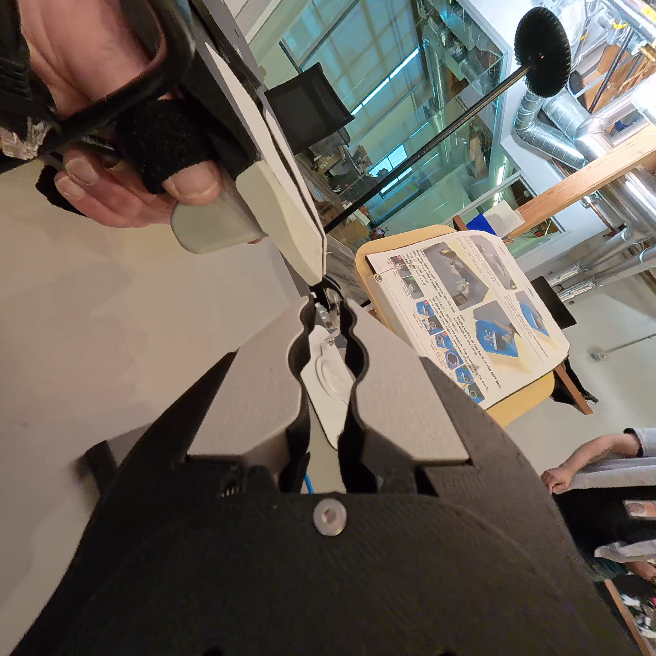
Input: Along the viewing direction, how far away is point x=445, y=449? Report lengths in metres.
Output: Its depth is about 0.065 metres.
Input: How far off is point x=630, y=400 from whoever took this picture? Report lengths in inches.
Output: The depth is 133.7 inches.
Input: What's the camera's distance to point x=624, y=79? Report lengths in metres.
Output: It's roughly 2.562 metres from the lens.
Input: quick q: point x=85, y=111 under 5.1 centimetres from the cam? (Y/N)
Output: N
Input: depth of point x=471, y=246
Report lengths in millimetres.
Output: About 509 millimetres.
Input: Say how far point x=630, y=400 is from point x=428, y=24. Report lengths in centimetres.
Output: 598.8 centimetres or so.
